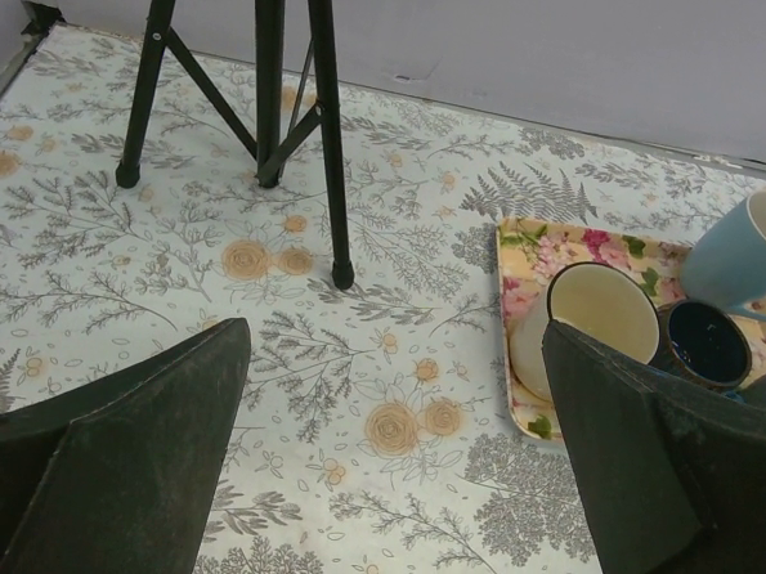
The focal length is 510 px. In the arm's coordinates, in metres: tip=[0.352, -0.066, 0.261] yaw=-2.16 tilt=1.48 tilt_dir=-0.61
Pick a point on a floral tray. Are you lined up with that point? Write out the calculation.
Floral tray: pixel (533, 247)
Where the gripper would land, going straight down: (314, 491)
Gap right in the image ≈ 0.186 m
Gap up in the image ≈ 0.229 m
Image right, in the arm's axes = (cos(yaw), sin(yaw)) = (cos(-2.16), sin(-2.16)) = (-0.556, -0.831)
Image up, in the arm's axes = (-sin(yaw), cos(yaw)) = (0.831, -0.556)
Move = gap right × image right + gap up × image up = 0.186 × (-0.556, -0.831) + 0.229 × (0.831, -0.556) = (0.087, -0.282) m
Goal = tip + move = (0.352, -0.066) + (0.087, -0.282) = (0.439, -0.348) m
Length of the move = √(0.087² + (-0.282)²) = 0.295 m
Lined up (within 0.02 m)? 0.295 ≥ 0.02, so no
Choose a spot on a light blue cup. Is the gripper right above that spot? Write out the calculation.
Light blue cup: pixel (765, 247)
Where the gripper would land, going straight down: (314, 491)
Gap right in the image ≈ 0.338 m
Gap up in the image ≈ 0.183 m
Image right, in the arm's axes = (cos(yaw), sin(yaw)) = (cos(-2.16), sin(-2.16)) = (-0.556, -0.831)
Image up, in the arm's axes = (-sin(yaw), cos(yaw)) = (0.831, -0.556)
Move = gap right × image right + gap up × image up = 0.338 × (-0.556, -0.831) + 0.183 × (0.831, -0.556) = (-0.036, -0.383) m
Goal = tip + move = (0.352, -0.066) + (-0.036, -0.383) = (0.316, -0.449) m
Length of the move = √((-0.036)² + (-0.383)²) = 0.385 m
Lined up (within 0.02 m)? 0.385 ≥ 0.02, so no
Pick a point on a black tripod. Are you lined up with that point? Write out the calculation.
Black tripod: pixel (267, 151)
Where the gripper would land, going straight down: (314, 491)
Gap right in the image ≈ -0.073 m
Gap up in the image ≈ 0.247 m
Image right, in the arm's axes = (cos(yaw), sin(yaw)) = (cos(-2.16), sin(-2.16)) = (-0.556, -0.831)
Image up, in the arm's axes = (-sin(yaw), cos(yaw)) = (0.831, -0.556)
Move = gap right × image right + gap up × image up = -0.073 × (-0.556, -0.831) + 0.247 × (0.831, -0.556) = (0.246, -0.077) m
Goal = tip + move = (0.352, -0.066) + (0.246, -0.077) = (0.598, -0.143) m
Length of the move = √(0.246² + (-0.077)²) = 0.258 m
Lined up (within 0.02 m)? 0.258 ≥ 0.02, so no
